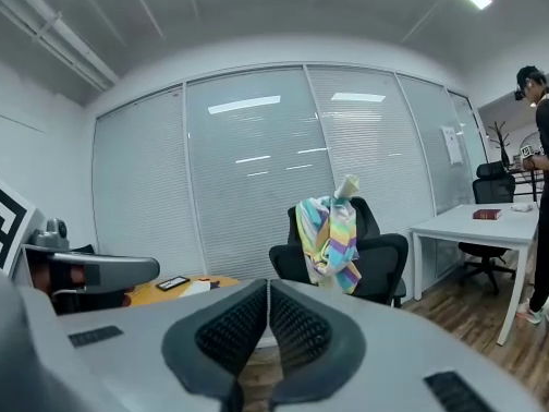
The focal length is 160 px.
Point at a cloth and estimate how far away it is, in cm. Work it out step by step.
Pixel: (327, 220)
Edge pixels: (299, 237), (355, 235)
Span in the image = √((355 - 299)² + (237 - 235)²) = 56 px
True span ≈ 15.7 cm
Depth = focal length · true span / span in the image = 160 · 15.7 / 56 = 44.9 cm
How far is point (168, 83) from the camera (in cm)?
111.2
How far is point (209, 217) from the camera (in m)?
1.094
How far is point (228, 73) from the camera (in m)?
1.146
